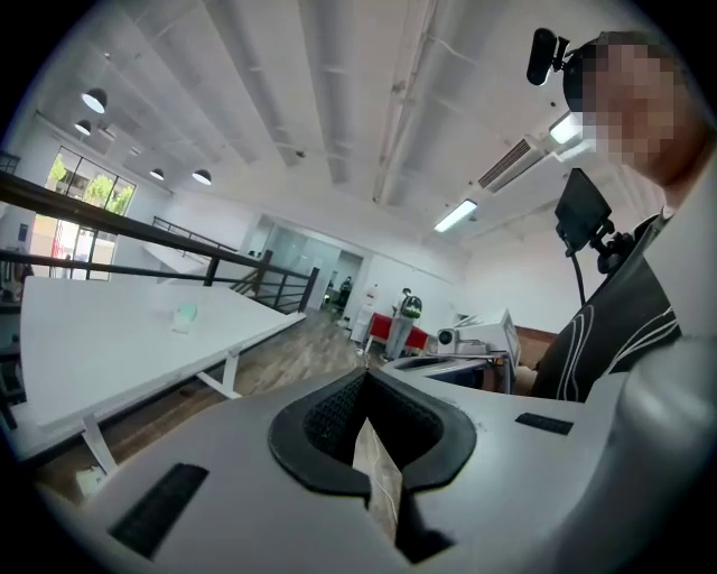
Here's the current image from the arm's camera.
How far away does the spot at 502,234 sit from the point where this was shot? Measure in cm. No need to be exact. Somewhere near 315 centimeters.
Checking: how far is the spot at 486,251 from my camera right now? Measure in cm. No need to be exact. 390 centimeters or so.
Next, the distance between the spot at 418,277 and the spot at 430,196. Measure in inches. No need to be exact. Roughly 82 inches in a straight line.
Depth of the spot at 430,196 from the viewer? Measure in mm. Maybe 3450 millimeters.
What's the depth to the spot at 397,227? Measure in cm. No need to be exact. Its depth is about 447 centimeters.
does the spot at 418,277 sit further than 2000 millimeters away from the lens yes
